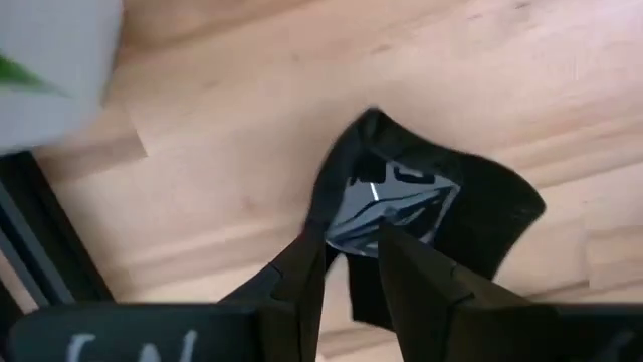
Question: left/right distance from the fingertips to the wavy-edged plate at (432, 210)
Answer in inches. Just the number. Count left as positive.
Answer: -1.5

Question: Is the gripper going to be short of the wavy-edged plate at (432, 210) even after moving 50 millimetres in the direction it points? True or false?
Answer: False.

